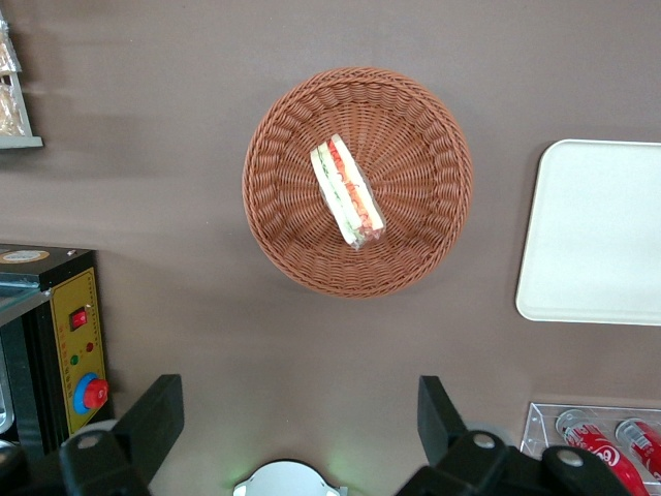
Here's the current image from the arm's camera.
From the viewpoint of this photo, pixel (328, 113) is 0.52 m away.
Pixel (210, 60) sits 0.52 m from the camera.
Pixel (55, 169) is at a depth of 0.56 m.
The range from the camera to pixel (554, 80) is 0.52 m.
